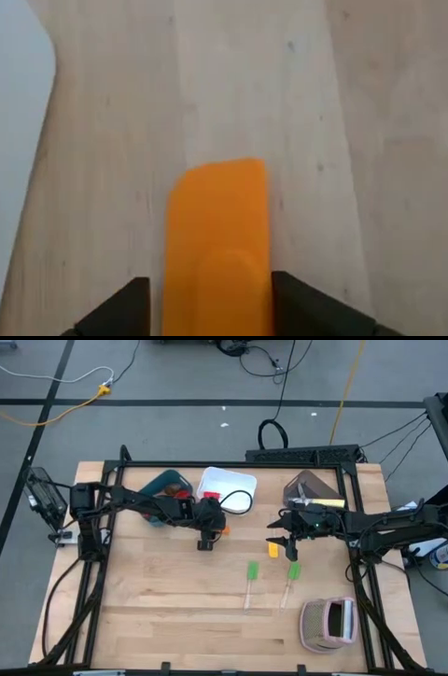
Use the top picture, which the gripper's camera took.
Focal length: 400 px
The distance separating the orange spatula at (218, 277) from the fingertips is 0.012 metres.
